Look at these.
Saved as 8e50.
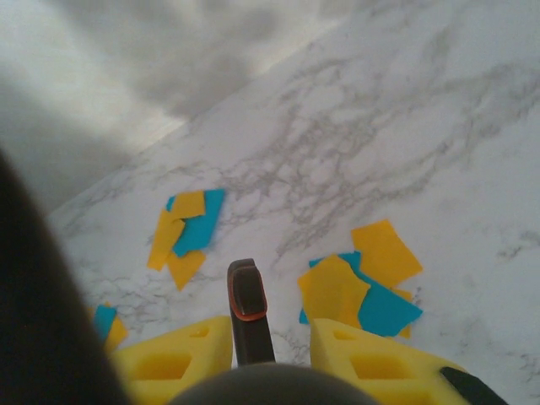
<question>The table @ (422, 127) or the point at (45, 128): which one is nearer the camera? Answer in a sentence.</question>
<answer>Between the point at (45, 128) and the table @ (422, 127), the nearer to the camera turns out to be the table @ (422, 127).</answer>
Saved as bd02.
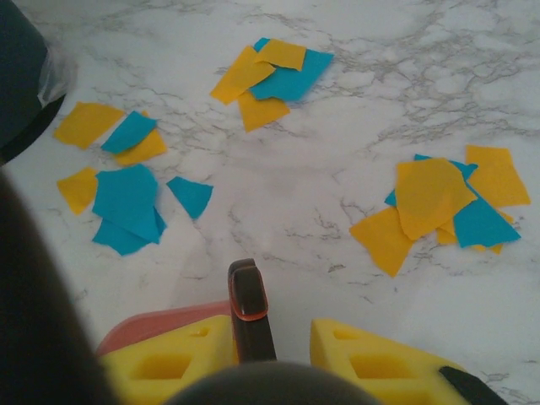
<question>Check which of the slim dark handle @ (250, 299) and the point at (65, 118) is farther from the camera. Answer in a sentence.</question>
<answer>Of the slim dark handle @ (250, 299) and the point at (65, 118), the more remote from the camera is the point at (65, 118).</answer>
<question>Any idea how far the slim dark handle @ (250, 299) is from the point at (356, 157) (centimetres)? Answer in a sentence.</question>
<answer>The 3D distance between the slim dark handle @ (250, 299) and the point at (356, 157) comes to 20.5 centimetres.</answer>
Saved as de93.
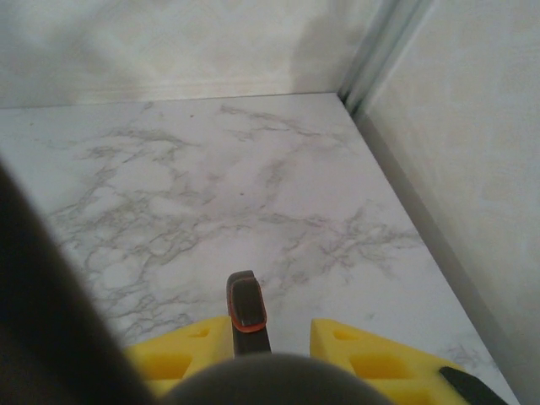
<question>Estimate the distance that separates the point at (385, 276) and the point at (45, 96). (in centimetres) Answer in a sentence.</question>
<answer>The distance from the point at (385, 276) to the point at (45, 96) is 38.4 centimetres.</answer>
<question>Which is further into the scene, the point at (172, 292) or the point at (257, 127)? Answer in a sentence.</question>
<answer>Between the point at (257, 127) and the point at (172, 292), the one that lies farther from the camera is the point at (257, 127).</answer>
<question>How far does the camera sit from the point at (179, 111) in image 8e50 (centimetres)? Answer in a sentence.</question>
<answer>The picture puts the point at (179, 111) in image 8e50 at a depth of 48.5 centimetres.</answer>
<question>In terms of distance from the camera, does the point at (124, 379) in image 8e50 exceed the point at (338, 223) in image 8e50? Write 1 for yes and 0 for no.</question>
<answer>0</answer>
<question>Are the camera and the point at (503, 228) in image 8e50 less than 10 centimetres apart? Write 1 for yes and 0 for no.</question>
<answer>0</answer>
